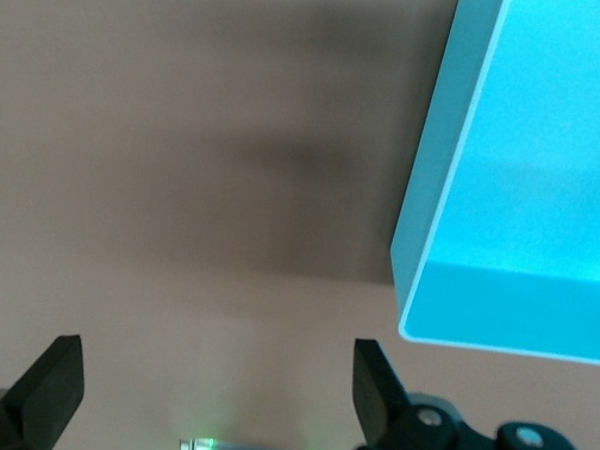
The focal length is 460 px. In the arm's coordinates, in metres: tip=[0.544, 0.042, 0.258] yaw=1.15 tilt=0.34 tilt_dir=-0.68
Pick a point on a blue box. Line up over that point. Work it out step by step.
Blue box: at (510, 251)
Spot straight below the gripper: (264, 121)
Error right in the image ≈ 0.236 m
Error up in the image ≈ -0.126 m
Image right, in the arm's axes = (cos(yaw), sin(yaw)) = (cos(1.15), sin(1.15)) = (0.408, 0.913)
Image up, in the arm's axes = (-sin(yaw), cos(yaw)) = (-0.913, 0.408)
Move = error right × image right + error up × image up = 0.236 × (0.408, 0.913) + (-0.126) × (-0.913, 0.408) = (0.211, 0.164) m
New position = tip + move = (0.544, 0.042) + (0.211, 0.164) = (0.755, 0.206) m
Distance to move = √(0.211² + 0.164²) = 0.267 m
Lined up before the move (within 0.02 m)? 0.267 ≥ 0.02, so no
